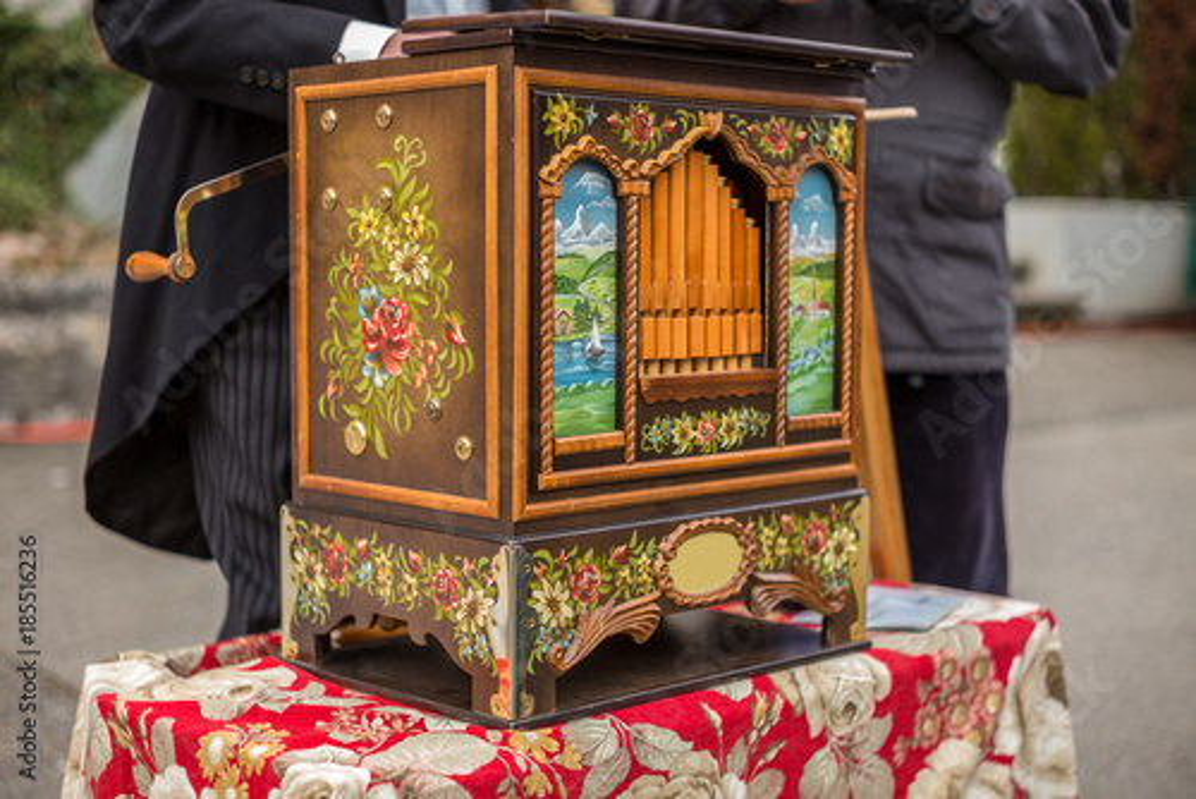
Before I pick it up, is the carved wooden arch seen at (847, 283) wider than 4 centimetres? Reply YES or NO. YES
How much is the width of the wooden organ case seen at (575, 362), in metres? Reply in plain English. The wooden organ case seen at (575, 362) is approximately 0.500 metres in width.
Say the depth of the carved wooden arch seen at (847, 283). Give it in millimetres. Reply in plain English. The camera is separated from the carved wooden arch seen at (847, 283) by 2245 millimetres.
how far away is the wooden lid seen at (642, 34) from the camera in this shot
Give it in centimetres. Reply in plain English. The distance between the lens and the wooden lid seen at (642, 34) is 198.7 centimetres.
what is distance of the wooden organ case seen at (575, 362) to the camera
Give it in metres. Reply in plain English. The range from the camera to the wooden organ case seen at (575, 362) is 1.995 metres.
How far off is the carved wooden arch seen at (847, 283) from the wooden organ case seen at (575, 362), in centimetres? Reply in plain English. From the wooden organ case seen at (575, 362) to the carved wooden arch seen at (847, 283) it is 36.9 centimetres.
